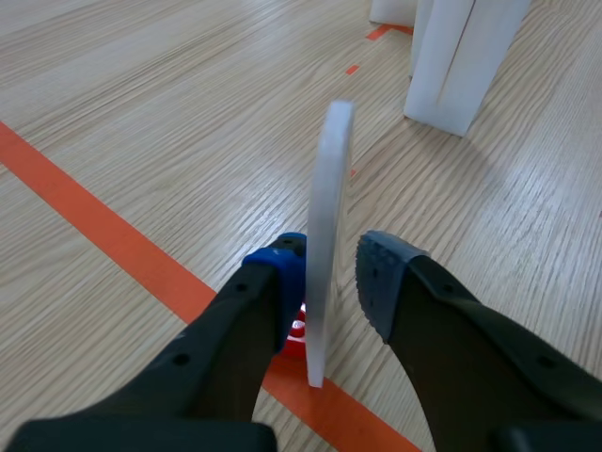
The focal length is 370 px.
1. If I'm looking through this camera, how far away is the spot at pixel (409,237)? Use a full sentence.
The spot at pixel (409,237) appears at a camera distance of 20.4cm.
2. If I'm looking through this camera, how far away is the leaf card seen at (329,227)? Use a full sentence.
The leaf card seen at (329,227) appears at a camera distance of 10.7cm.
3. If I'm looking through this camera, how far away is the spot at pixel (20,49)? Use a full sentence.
The spot at pixel (20,49) appears at a camera distance of 30.9cm.
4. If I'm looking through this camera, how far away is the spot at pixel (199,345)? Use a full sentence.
The spot at pixel (199,345) appears at a camera distance of 8.2cm.
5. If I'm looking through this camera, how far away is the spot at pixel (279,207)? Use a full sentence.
The spot at pixel (279,207) appears at a camera distance of 21.5cm.
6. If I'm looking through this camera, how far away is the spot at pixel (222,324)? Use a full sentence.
The spot at pixel (222,324) appears at a camera distance of 8.8cm.
